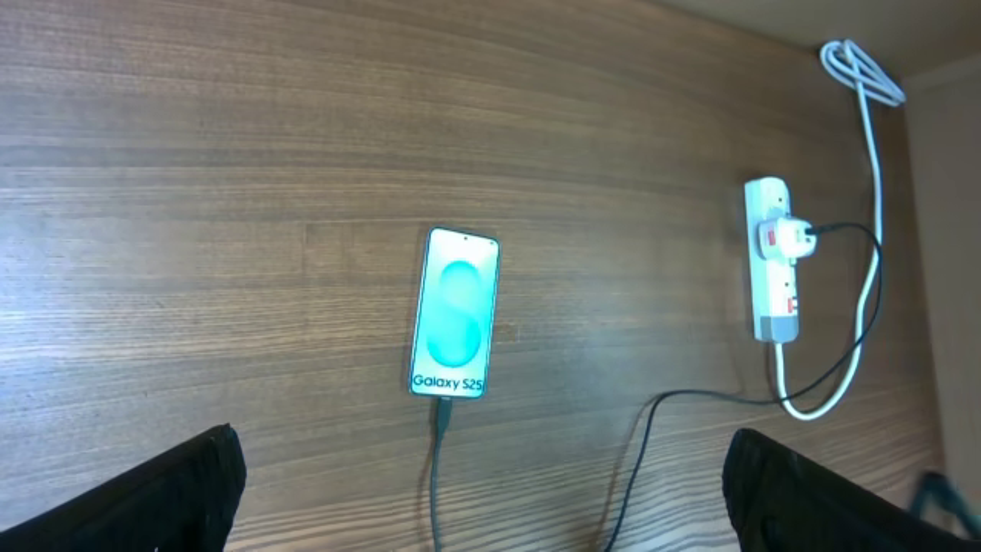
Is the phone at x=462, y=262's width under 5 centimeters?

Nope

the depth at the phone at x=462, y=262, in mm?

447 millimeters

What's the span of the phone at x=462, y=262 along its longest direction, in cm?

14 centimeters

